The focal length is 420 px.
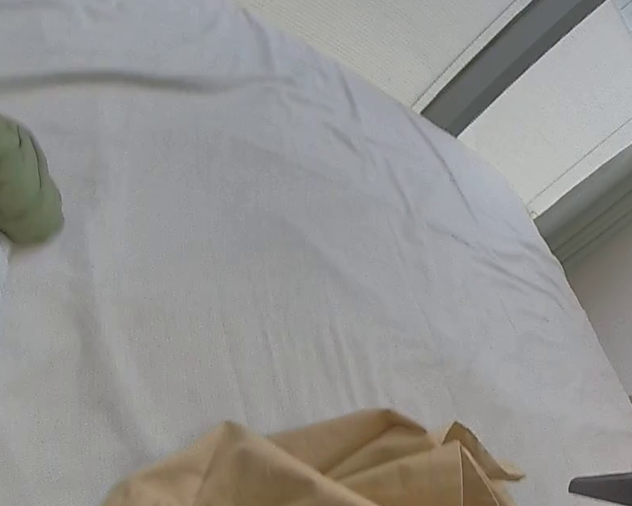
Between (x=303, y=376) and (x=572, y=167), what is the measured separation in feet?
5.72

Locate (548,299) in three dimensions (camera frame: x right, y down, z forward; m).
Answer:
(0.585, 0.100, 0.945)

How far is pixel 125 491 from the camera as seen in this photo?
7.94 inches

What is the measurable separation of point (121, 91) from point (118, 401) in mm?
382

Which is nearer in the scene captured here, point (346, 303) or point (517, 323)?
point (346, 303)

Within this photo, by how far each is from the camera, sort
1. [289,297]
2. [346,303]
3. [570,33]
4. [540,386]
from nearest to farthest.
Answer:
[289,297] → [346,303] → [540,386] → [570,33]

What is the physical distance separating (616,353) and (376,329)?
1774 mm

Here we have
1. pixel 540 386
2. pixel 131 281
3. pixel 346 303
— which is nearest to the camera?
pixel 131 281

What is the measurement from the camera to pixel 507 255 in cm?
92.4

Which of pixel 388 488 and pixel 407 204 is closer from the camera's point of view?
pixel 388 488

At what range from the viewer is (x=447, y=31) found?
1.27 meters

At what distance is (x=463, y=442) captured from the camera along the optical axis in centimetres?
38.8

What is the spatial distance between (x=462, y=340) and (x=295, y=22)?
104.2 cm

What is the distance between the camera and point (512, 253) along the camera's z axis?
3.209 feet

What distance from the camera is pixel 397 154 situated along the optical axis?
0.90 m

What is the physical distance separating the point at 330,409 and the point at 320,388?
0.85 inches

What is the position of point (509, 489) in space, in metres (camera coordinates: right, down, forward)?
(0.220, 0.272, 0.395)

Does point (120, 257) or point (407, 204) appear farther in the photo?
point (407, 204)

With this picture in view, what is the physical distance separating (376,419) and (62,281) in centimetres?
26.0

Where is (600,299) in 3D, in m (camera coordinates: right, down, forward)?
(1.367, 0.174, 1.714)

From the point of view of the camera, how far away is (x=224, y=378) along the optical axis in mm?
325

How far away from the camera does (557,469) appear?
47.0 centimetres

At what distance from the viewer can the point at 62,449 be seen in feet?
0.75
